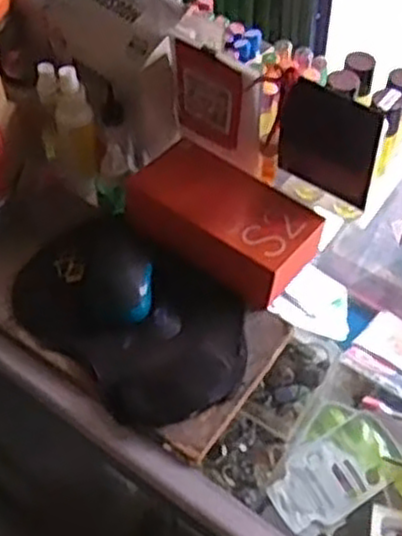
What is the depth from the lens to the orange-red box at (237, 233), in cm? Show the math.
Opposite edges: (142, 168), (297, 275)
Real size across the view ~ 17.8 cm
Size in the image = sqrt((297 - 142)**2 + (275 - 168)**2) = 188 px
Focal length ~ 760 px
Distance = focal length * real size / size in the image = 760 * 17.8 / 188 = 72.0 cm
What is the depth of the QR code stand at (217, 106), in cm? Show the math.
Opposite edges: (176, 36), (259, 175)
Real size across the view ~ 15.2 cm
Size in the image = sqrt((259 - 176)**2 + (175 - 36)**2) = 162 px
Distance = focal length * real size / size in the image = 760 * 15.2 / 162 = 71.3 cm
